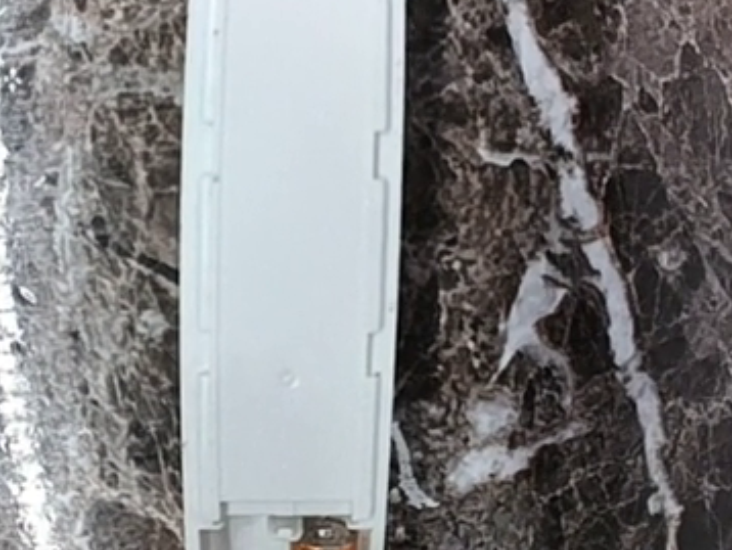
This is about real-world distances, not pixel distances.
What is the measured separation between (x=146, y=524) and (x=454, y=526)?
0.182ft

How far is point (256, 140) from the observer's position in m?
0.087

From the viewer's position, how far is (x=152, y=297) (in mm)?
110

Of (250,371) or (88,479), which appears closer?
(250,371)

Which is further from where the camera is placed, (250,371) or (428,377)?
(428,377)

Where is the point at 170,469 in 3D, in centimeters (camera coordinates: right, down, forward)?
(-3.3, 3.3, 11.4)

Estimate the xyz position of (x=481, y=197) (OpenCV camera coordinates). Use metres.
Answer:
(0.019, -0.013, 0.117)

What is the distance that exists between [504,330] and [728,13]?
7.8cm

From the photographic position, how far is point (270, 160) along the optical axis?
0.088 metres

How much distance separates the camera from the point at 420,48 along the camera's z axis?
0.369ft

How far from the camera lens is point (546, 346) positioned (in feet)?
0.398

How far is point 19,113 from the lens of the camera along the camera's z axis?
10.3 centimetres

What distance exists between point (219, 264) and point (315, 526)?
4.0 cm

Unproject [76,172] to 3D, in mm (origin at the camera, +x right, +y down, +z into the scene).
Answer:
(-47, -17, 106)

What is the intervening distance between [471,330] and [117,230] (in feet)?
0.201

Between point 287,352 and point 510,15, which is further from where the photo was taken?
point 510,15

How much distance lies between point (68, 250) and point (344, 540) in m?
0.063

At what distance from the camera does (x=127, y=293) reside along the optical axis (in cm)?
11.0

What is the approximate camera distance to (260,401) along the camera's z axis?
91 mm

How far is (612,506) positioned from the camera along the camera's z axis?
127 millimetres

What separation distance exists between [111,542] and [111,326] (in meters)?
0.040
